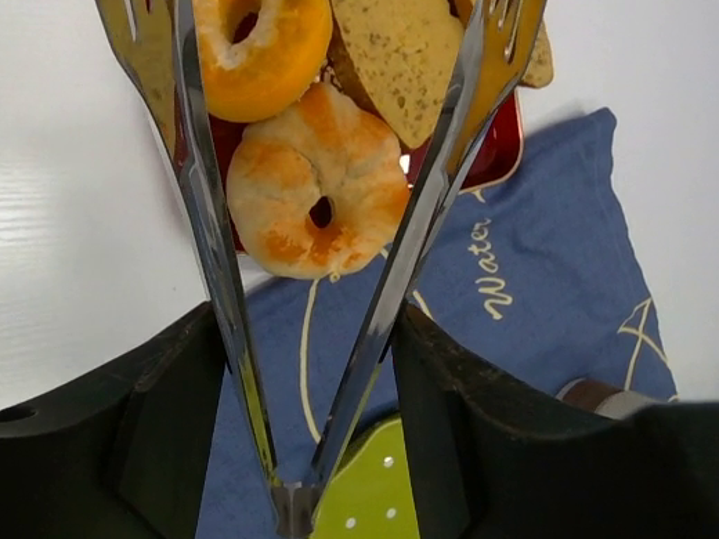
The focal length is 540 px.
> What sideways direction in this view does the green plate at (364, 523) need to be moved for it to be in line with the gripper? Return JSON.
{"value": "left"}
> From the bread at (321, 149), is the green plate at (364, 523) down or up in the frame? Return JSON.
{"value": "down"}
